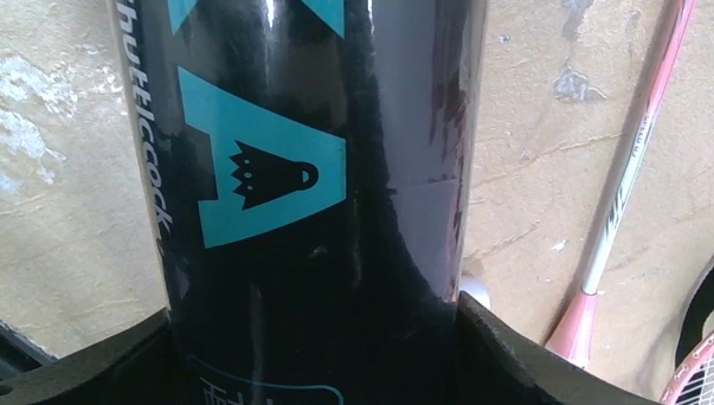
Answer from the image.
### Is the point at (x=312, y=367) or the point at (x=514, y=249) the nearer one?
The point at (x=312, y=367)

### Is the point at (x=609, y=193) or the point at (x=397, y=0) the nearer one?
The point at (x=397, y=0)

### Is the point at (x=341, y=147) or the point at (x=508, y=172) the nearer one?
The point at (x=341, y=147)

